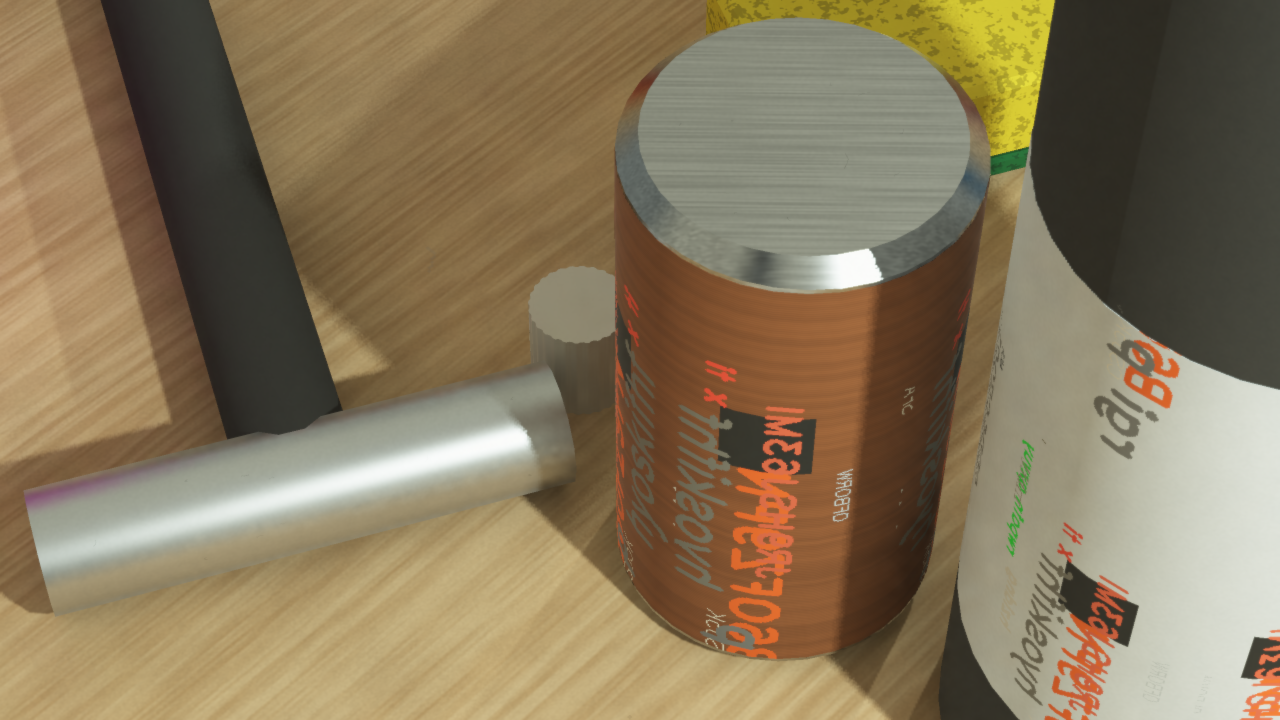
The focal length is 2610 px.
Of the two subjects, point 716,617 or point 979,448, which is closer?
point 979,448

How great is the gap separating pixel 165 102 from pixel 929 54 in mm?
175

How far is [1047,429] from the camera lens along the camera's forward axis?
42.0 centimetres

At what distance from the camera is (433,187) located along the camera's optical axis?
0.614m

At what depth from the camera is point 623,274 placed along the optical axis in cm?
47.0

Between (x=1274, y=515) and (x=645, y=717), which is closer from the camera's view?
(x=1274, y=515)

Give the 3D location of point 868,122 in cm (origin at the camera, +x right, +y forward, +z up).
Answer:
(4.0, 45.7, 4.2)

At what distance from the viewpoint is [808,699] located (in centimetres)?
52.5

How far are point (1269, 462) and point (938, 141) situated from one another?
9.4 centimetres

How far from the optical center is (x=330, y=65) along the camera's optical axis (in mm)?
640

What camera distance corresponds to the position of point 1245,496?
0.397 metres

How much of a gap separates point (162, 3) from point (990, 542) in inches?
10.30

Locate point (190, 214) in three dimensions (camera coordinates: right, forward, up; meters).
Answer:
(-0.099, 0.577, 0.032)

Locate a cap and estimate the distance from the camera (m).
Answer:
(576, 335), 0.554 m

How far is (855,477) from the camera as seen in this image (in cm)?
48.2

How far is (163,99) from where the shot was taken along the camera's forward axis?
59.8cm

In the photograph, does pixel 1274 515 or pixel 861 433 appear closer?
pixel 1274 515

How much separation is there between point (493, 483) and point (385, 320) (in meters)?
0.065
